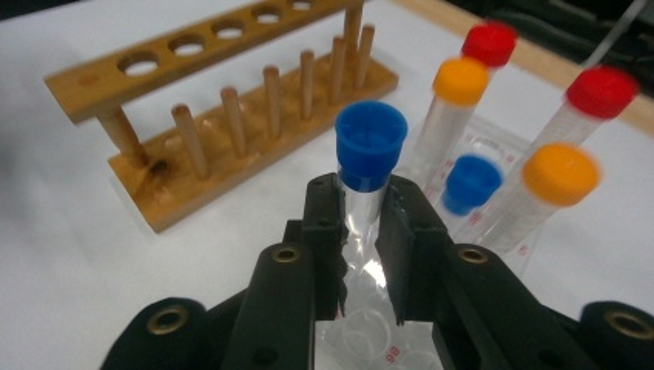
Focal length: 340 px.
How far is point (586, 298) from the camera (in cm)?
21.0
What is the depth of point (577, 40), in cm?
156.2
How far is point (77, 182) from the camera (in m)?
0.24
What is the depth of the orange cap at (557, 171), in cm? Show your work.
Real span ~ 2.0 cm
Edge pixels: (537, 150), (582, 196)
Apparent span = sqrt((582 - 537)**2 + (196 - 150)**2) = 64 px
Depth = focal length * real span / apparent span = 340 * 2.0 / 64 = 10.6 cm
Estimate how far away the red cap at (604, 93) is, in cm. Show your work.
Real span ~ 2.1 cm
Edge pixels: (583, 72), (621, 110)
Apparent span = sqrt((621 - 583)**2 + (110 - 72)**2) = 54 px
Depth = focal length * real span / apparent span = 340 * 2.1 / 54 = 13.2 cm
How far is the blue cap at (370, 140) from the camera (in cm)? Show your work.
Real span ~ 2.0 cm
Edge pixels: (370, 102), (370, 191)
Apparent span = 191 - 102 = 89 px
Depth = focal length * real span / apparent span = 340 * 2.0 / 89 = 7.6 cm
